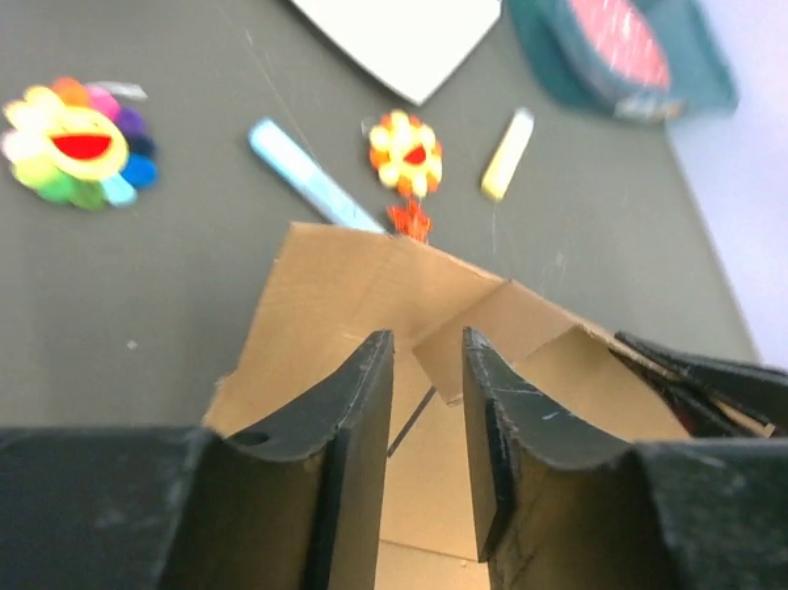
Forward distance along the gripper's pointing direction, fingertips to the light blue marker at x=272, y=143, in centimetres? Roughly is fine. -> The light blue marker at x=272, y=143: 21 centimetres.
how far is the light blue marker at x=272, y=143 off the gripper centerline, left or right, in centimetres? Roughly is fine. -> About 10 centimetres left, I think.
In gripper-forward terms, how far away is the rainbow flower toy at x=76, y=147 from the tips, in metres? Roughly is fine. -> The rainbow flower toy at x=76, y=147 is 0.15 metres ahead.
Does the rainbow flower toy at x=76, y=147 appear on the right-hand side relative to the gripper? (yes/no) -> No.
